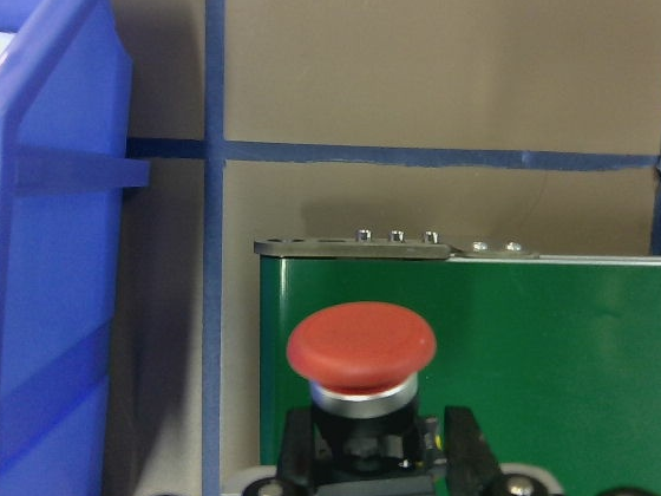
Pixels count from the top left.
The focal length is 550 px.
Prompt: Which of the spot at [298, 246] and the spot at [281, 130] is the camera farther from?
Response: The spot at [281, 130].

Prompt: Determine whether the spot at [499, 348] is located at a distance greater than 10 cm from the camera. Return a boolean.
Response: True

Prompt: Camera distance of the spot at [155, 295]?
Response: 30.0 cm.

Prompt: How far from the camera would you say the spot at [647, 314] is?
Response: 23.2 cm.

